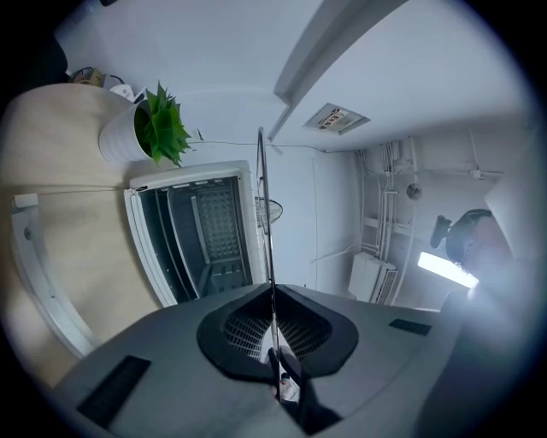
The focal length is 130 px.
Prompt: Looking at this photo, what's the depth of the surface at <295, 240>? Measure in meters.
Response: ~1.862 meters

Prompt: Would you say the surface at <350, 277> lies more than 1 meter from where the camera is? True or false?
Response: True

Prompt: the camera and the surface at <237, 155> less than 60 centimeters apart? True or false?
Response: False

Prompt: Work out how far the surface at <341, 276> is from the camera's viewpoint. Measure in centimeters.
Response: ~224.0 centimeters

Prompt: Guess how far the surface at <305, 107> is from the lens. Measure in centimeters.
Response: ~80.9 centimeters

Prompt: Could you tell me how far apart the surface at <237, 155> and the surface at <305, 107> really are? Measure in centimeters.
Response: ~91.1 centimeters

